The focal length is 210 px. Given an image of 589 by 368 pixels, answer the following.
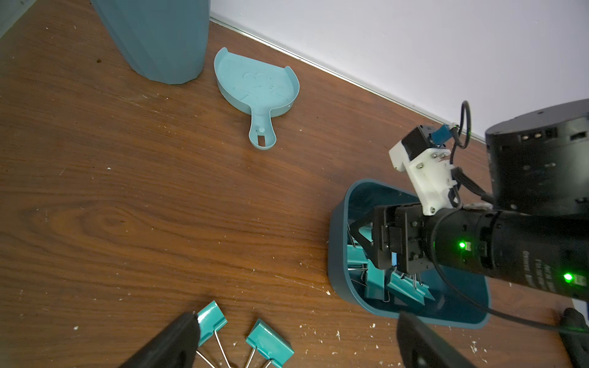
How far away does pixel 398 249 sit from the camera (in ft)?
0.713

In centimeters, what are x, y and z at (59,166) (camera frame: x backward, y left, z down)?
(-23.3, 26.6, -3.2)

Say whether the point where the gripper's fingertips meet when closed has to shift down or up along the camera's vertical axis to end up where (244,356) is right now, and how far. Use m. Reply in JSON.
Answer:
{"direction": "down", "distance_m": 0.117}

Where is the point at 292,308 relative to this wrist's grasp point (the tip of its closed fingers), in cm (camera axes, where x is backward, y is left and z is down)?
(-17.1, 0.3, 8.5)

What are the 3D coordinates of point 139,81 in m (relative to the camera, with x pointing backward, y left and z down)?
(-0.298, 0.224, -0.156)

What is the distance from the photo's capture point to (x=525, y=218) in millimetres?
145

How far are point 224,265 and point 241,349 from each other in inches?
3.49

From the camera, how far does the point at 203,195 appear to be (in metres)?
0.276

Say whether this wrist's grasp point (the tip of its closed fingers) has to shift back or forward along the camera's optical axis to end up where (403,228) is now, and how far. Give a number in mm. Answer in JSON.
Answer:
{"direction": "forward", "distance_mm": 116}

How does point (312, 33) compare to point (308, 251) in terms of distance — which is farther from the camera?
point (312, 33)

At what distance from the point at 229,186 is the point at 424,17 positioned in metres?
0.448

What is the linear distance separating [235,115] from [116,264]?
242mm

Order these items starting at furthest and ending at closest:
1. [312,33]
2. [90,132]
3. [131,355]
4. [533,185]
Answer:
[312,33] → [90,132] → [131,355] → [533,185]

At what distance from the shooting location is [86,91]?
269 mm

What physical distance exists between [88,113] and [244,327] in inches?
12.46

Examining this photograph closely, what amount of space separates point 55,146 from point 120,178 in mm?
74

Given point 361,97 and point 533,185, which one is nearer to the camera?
point 533,185

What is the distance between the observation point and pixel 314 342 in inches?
10.30

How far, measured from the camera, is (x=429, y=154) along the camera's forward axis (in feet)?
0.686

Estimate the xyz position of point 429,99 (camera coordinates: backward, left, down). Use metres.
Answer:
(-0.521, -0.340, -0.230)

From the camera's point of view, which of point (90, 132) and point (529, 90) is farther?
point (529, 90)

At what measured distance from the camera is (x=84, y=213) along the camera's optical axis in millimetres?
226

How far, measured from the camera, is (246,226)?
0.923 ft

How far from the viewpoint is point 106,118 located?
0.266 m

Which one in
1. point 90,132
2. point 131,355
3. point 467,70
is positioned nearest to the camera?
point 131,355

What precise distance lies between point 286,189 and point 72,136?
0.271 metres

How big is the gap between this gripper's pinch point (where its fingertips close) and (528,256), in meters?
0.163
